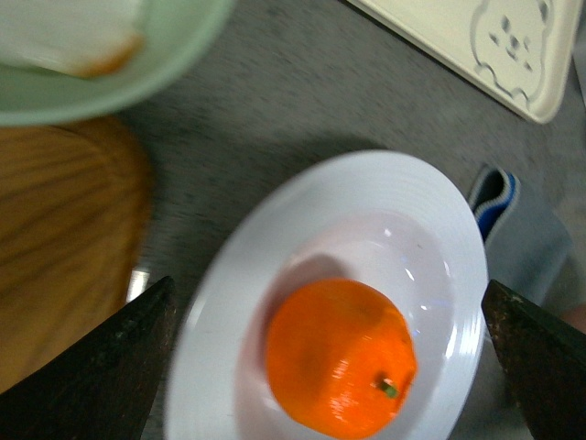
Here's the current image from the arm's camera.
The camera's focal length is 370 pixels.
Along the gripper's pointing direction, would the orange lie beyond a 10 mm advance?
Yes.
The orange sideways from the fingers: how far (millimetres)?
right by 10
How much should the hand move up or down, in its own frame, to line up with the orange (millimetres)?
down by 48
